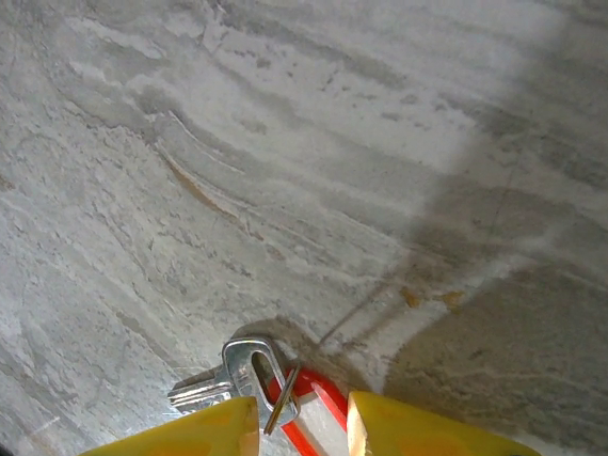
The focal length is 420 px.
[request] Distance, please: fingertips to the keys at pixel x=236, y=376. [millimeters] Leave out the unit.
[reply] 27
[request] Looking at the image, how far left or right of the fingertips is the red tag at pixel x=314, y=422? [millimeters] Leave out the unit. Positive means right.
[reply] 3
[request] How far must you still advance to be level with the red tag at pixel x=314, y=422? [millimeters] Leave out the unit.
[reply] 8
